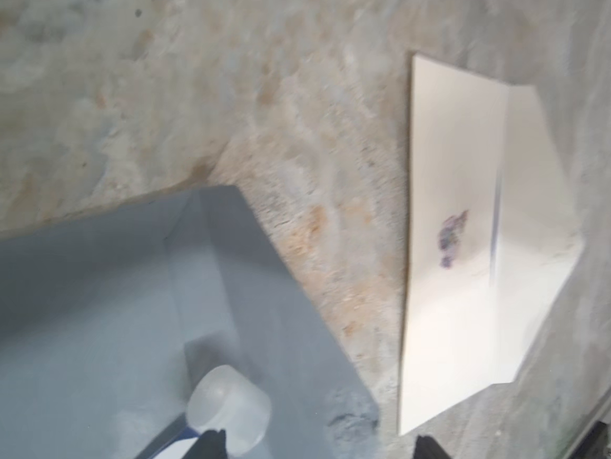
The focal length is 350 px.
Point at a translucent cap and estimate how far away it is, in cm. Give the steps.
Pixel: (227, 409)
Opposite edges: (195, 386), (265, 434)
Apparent size = sqrt((265 - 195)**2 + (434 - 386)**2) = 85 px
Physical size ~ 4.1 cm
Depth = focal length * physical size / apparent size = 350 * 4.1 / 85 = 16.9 cm
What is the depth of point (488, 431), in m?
0.303
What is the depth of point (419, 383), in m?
0.239
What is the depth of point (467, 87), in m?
0.235
